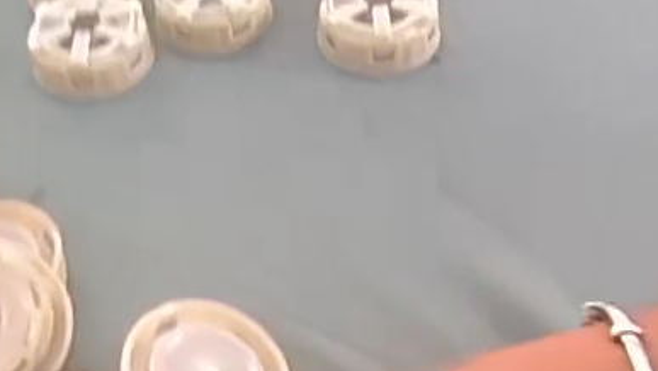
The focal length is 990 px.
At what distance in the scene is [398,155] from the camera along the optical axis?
0.477 meters

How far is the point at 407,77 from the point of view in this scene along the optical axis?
512 millimetres

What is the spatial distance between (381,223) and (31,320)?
16.2 centimetres

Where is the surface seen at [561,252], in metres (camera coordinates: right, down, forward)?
(0.102, 0.030, 0.435)

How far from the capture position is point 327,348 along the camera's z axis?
40.5cm

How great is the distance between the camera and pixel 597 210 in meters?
0.451

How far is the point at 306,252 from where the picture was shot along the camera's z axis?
43.6 cm

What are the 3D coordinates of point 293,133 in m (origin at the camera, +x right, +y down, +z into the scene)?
(-0.017, -0.025, 0.483)

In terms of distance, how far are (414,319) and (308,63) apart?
16.3 centimetres

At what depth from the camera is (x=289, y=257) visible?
0.435 metres

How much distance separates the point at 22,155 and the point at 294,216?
0.132m

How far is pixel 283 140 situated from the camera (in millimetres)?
479

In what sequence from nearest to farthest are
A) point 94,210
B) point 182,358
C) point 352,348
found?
point 182,358 → point 352,348 → point 94,210

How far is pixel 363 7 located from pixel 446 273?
0.504 feet

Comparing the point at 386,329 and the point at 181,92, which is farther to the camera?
the point at 181,92

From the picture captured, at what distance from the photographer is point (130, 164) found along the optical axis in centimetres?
45.9

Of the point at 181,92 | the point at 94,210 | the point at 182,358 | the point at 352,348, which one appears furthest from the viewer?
the point at 181,92

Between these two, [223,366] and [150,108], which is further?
[150,108]

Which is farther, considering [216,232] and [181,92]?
[181,92]

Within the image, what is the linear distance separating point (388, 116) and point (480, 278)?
10.6 cm

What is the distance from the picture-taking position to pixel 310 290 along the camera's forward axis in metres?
0.424

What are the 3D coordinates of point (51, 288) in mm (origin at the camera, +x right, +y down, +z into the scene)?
(-106, 39, 378)

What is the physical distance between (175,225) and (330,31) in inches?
5.32
